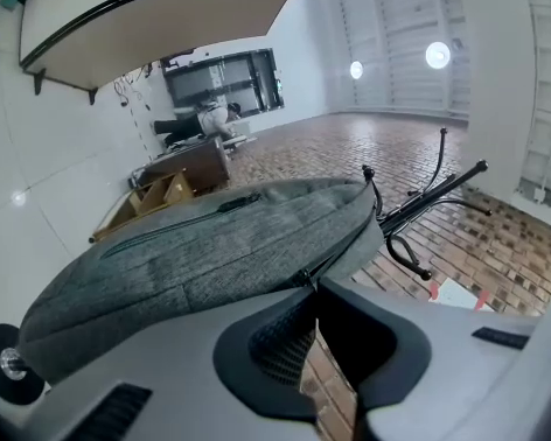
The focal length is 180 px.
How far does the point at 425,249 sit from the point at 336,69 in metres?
5.919

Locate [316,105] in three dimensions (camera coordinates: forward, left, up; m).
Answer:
(4.579, -1.152, 3.512)

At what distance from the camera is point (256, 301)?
8.7cm

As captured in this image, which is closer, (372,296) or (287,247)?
(372,296)

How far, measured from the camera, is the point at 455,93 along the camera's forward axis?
1.767 m

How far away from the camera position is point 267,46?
3564mm

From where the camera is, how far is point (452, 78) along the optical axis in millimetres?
1653

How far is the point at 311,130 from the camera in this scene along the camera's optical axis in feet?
10.725

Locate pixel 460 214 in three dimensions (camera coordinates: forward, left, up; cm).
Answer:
(63.8, -99.1, 0.2)

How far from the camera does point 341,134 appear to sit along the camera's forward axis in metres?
2.458

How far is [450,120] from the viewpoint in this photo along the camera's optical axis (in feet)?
6.397

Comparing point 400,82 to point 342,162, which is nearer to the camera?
point 342,162

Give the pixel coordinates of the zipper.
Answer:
(302,275)

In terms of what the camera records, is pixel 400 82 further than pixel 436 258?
Yes

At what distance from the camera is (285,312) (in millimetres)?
77

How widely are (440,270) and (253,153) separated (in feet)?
9.219

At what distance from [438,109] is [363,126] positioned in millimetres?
1985

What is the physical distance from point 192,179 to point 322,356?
1.783 metres
